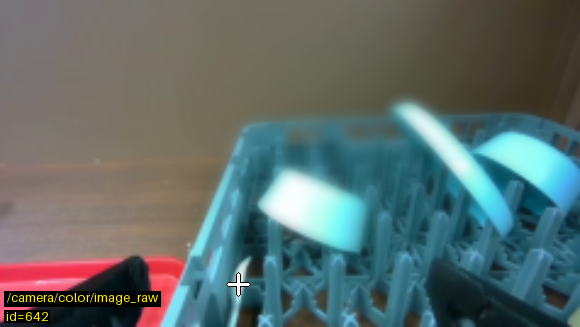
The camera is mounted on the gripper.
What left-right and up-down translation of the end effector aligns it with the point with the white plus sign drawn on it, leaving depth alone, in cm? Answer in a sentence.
The in-plane displacement between the gripper axis and the point with the white plus sign drawn on it amounts to 4.7 cm to the left and 14.4 cm down.
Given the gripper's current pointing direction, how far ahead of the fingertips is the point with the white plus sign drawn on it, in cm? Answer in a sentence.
Moving straight along its axis, the tool tip reaches the level of the point with the white plus sign drawn on it after 12.9 cm.
